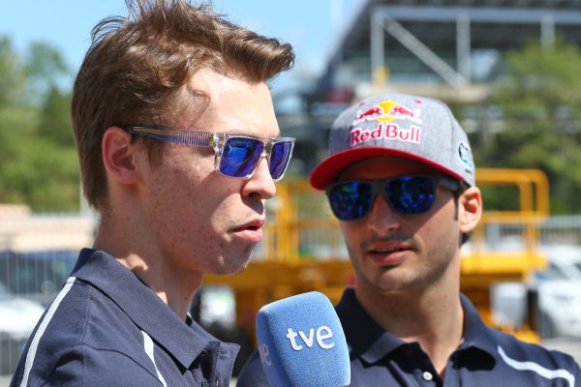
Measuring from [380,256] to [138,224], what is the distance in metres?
1.08

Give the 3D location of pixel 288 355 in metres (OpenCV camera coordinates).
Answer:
(0.00, 0.32, 1.83)

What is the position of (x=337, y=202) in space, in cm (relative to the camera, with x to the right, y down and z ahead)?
(15, 3, 298)

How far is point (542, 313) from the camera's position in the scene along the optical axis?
49.6ft

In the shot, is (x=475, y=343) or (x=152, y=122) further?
(x=475, y=343)

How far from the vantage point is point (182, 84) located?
1973 millimetres

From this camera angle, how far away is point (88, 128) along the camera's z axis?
6.73 ft

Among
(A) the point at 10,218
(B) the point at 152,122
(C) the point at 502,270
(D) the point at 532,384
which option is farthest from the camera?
(A) the point at 10,218

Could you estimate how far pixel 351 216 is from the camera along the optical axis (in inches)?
117

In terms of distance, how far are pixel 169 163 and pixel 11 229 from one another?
16.8 m

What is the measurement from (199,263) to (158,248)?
0.31 ft

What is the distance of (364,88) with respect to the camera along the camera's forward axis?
133 feet

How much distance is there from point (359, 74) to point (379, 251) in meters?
45.0

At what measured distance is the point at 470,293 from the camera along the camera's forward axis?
9.54 metres

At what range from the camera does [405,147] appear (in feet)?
9.37

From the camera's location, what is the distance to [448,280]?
9.71 ft

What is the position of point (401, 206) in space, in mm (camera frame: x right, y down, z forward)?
(345, 41, 2916)

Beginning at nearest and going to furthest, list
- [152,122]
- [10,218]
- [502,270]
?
[152,122] → [502,270] → [10,218]

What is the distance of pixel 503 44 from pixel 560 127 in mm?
14073

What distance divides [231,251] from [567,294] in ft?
47.0

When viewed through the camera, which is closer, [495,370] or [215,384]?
[215,384]

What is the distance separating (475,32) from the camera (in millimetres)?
49188

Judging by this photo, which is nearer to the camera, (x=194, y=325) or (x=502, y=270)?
(x=194, y=325)
